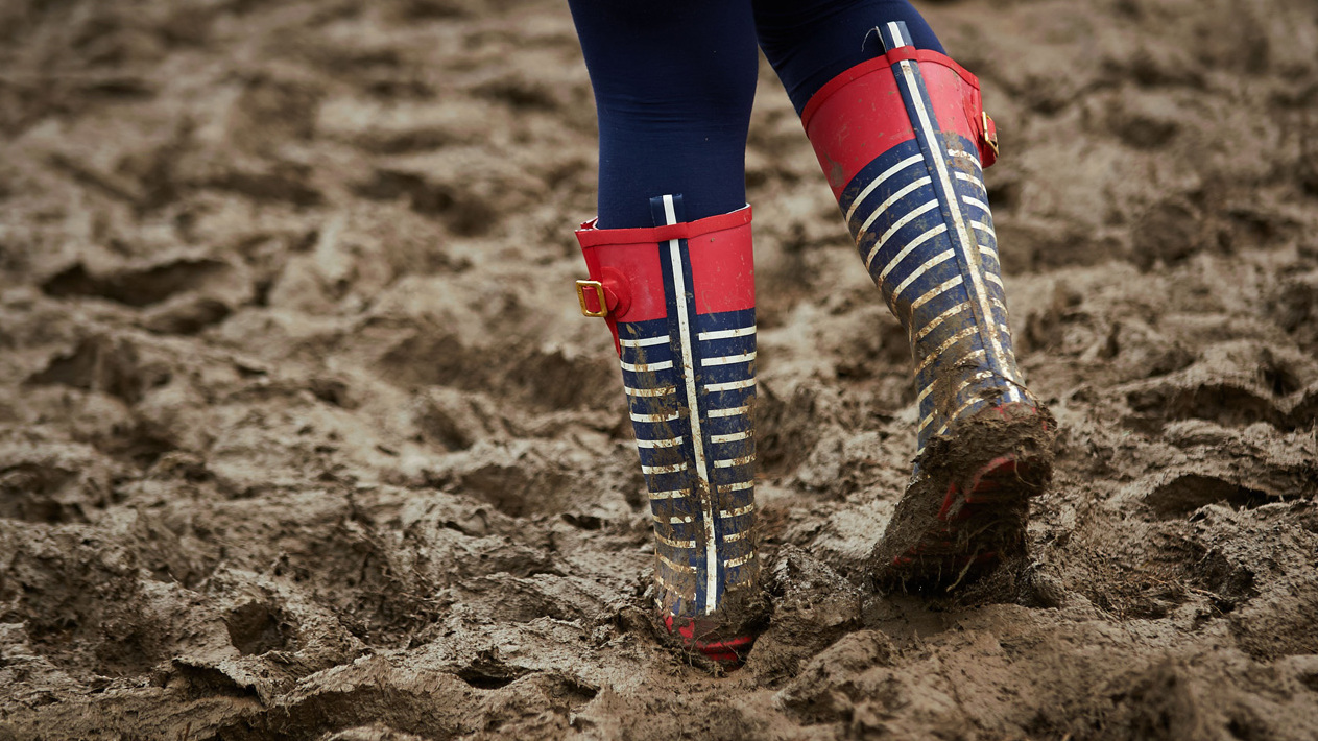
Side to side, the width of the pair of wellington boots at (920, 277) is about 406 mm.
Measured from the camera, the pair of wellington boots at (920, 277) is 962 mm away.
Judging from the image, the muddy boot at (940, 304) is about 423 mm long.
